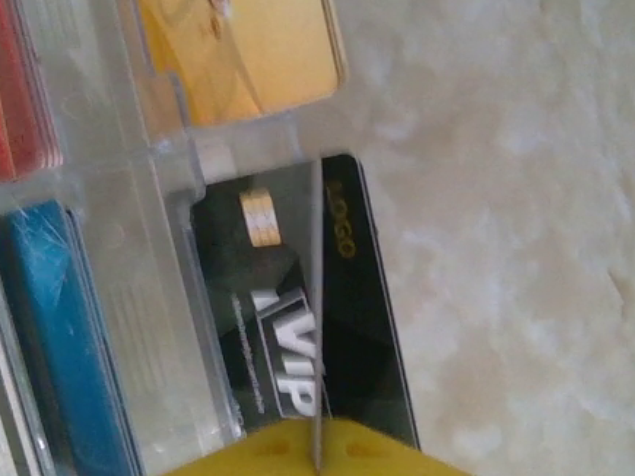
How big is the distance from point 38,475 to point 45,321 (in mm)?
46

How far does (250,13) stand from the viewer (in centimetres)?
11.9

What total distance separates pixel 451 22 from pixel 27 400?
214 mm

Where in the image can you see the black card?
(275, 314)

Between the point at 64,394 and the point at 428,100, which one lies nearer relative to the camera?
the point at 64,394

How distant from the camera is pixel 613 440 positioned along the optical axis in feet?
0.951

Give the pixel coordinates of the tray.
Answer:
[127,168]

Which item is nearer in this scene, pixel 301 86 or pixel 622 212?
pixel 301 86

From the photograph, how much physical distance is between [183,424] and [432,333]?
0.367 feet

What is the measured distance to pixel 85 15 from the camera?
0.183m

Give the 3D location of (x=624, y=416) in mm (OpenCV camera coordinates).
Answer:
(155, 90, 291)

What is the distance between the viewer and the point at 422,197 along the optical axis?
0.245 m

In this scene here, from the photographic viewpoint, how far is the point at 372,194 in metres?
0.237

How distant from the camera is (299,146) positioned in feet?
0.739

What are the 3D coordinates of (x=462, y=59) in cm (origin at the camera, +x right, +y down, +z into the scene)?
(6.3, -7.8, 24.9)

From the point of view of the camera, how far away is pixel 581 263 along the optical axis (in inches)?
10.92

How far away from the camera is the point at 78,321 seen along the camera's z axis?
13.9cm

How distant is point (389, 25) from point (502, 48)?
5.7cm
